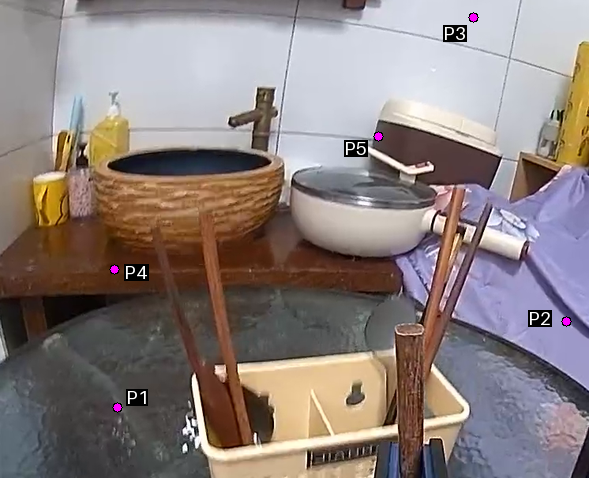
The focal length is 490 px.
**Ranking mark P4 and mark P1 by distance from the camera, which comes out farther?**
mark P4

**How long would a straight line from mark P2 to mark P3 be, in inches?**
34.2

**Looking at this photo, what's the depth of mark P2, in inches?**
29.2

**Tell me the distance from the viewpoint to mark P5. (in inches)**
43.7

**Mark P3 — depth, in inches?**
45.8

